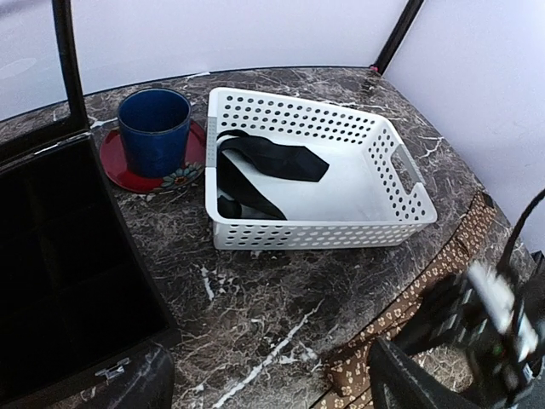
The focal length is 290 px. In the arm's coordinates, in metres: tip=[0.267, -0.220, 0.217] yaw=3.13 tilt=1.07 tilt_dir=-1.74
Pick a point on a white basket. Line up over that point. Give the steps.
White basket: at (318, 125)
Where the gripper would land: (215, 379)
Error right in the picture ~ 0.128 m
Error up in the picture ~ 0.352 m
Picture right, in the arm's axes = (cos(yaw), sin(yaw)) = (cos(3.13), sin(3.13)) = (-1.000, 0.012)
Picture up, in the arm's axes = (-sin(yaw), cos(yaw)) = (-0.012, -1.000)
Move = error right * picture right + error up * picture up = 0.128 * (-1.000, 0.012) + 0.352 * (-0.012, -1.000) = (-0.132, -0.350) m
Target = tip + move = (0.267, -0.220) + (-0.132, -0.350) = (0.135, -0.570) m
Length of the move = sqrt((-0.132)**2 + (-0.350)**2) = 0.374 m
Already lined up (within 0.02 m)? 0.374 >= 0.02, so no
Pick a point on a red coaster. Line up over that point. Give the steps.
Red coaster: at (112, 153)
Where the gripper would land: (215, 379)
Error right in the picture ~ -0.164 m
Error up in the picture ~ 0.258 m
Picture right, in the arm's axes = (cos(yaw), sin(yaw)) = (cos(3.13), sin(3.13)) = (-1.000, 0.012)
Picture up, in the arm's axes = (-sin(yaw), cos(yaw)) = (-0.012, -1.000)
Move = error right * picture right + error up * picture up = -0.164 * (-1.000, 0.012) + 0.258 * (-0.012, -1.000) = (0.161, -0.260) m
Target = tip + move = (0.267, -0.220) + (0.161, -0.260) = (0.428, -0.480) m
Length of the move = sqrt(0.161**2 + (-0.260)**2) = 0.306 m
Already lined up (within 0.02 m)? 0.306 >= 0.02, so no
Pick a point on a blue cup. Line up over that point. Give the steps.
Blue cup: at (154, 115)
Where the gripper would land: (215, 379)
Error right in the picture ~ -0.112 m
Error up in the picture ~ 0.296 m
Picture right, in the arm's axes = (cos(yaw), sin(yaw)) = (cos(3.13), sin(3.13)) = (-1.000, 0.012)
Picture up, in the arm's axes = (-sin(yaw), cos(yaw)) = (-0.012, -1.000)
Move = error right * picture right + error up * picture up = -0.112 * (-1.000, 0.012) + 0.296 * (-0.012, -1.000) = (0.108, -0.297) m
Target = tip + move = (0.267, -0.220) + (0.108, -0.297) = (0.375, -0.517) m
Length of the move = sqrt(0.108**2 + (-0.297)**2) = 0.316 m
Already lined up (within 0.02 m)? 0.316 >= 0.02, so no
